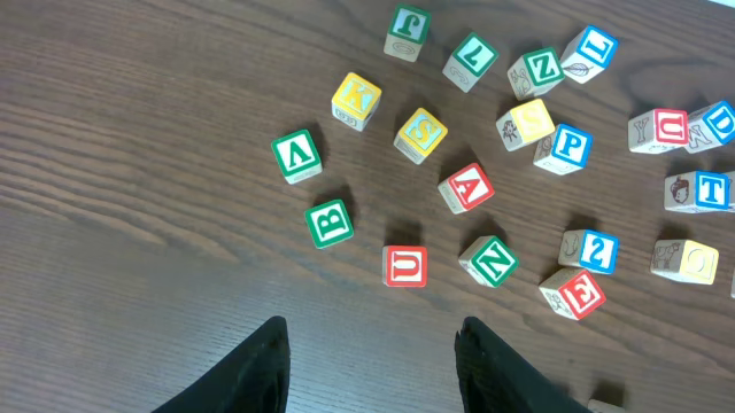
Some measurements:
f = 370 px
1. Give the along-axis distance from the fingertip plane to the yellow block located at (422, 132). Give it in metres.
approximately 0.219 metres
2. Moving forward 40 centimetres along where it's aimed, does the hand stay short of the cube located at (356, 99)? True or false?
false
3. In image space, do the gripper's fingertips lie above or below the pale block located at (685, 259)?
below
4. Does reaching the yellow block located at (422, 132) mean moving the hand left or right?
right
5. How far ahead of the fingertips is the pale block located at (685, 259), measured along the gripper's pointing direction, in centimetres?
approximately 18.0 centimetres
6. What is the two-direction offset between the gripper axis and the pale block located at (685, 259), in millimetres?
right: 256 millimetres, down: 98 millimetres
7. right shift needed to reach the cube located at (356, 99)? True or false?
false
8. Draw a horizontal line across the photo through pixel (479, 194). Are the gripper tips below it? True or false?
true
